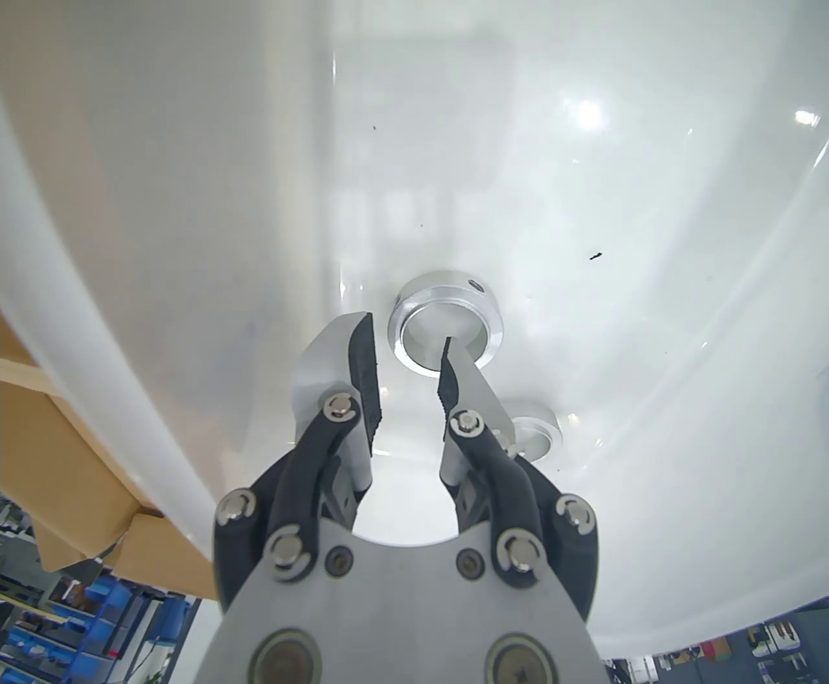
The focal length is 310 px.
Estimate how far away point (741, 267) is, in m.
0.117
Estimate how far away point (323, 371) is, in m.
0.099
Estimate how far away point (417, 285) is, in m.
0.129
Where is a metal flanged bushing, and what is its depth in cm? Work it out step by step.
Pixel: (438, 305)
Opposite edges: (388, 334), (499, 311)
Size in pixels = √((499 - 388)² + (334 - 311)²) = 113 px
Physical size ≈ 4.8 cm
Distance = focal length × physical size / size in pixels = 310 × 4.8 / 113 = 13.2 cm
